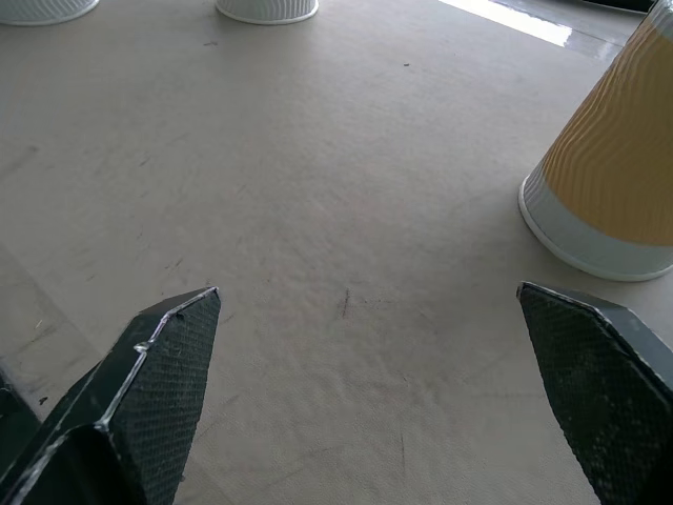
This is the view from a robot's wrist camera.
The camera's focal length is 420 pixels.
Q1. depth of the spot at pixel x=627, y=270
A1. Roughly 6.4 inches.

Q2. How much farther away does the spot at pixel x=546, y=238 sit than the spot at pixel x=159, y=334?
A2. by 4.0 inches

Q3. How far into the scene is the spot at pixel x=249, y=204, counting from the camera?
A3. That's 7.0 inches.

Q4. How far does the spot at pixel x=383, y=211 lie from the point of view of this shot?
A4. I'd say 7.0 inches.

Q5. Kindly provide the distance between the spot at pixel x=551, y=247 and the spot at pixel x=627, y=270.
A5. 1.1 inches or so.

